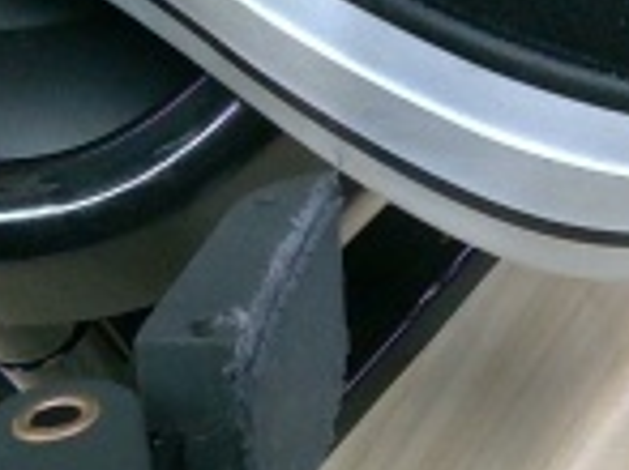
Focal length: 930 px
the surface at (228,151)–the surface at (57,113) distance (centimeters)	2
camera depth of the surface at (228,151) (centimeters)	13
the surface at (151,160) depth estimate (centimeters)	13
